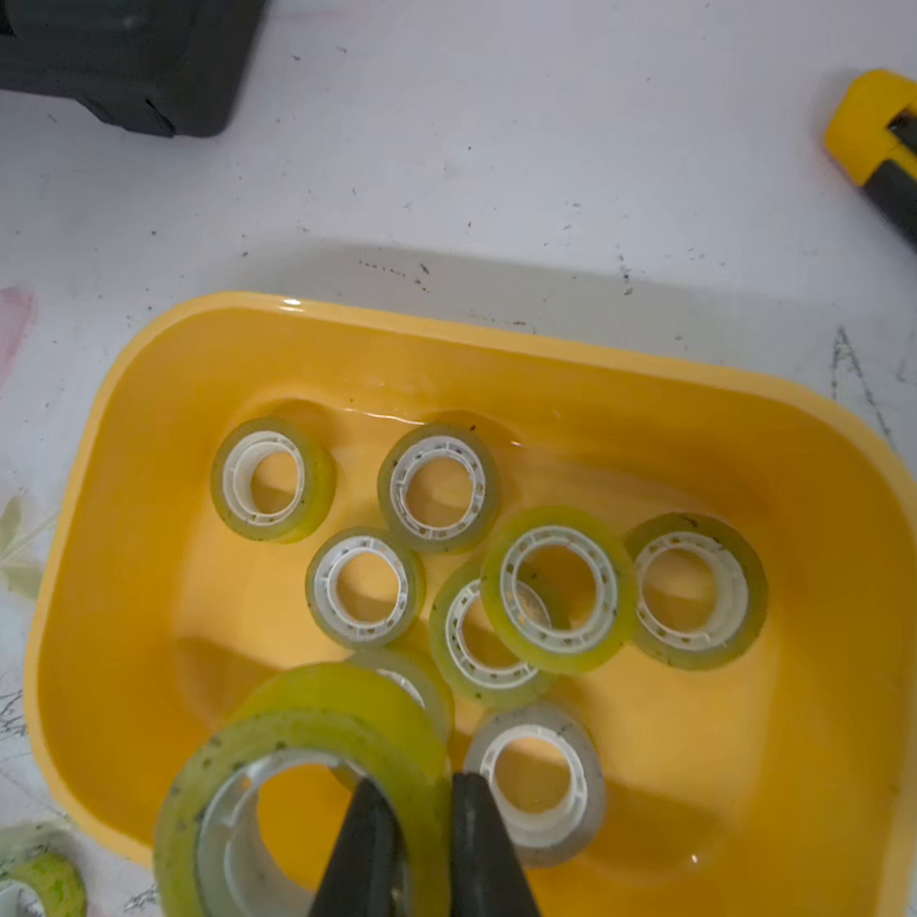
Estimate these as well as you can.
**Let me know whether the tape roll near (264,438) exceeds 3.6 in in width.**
no

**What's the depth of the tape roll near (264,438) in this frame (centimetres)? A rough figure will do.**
23 cm

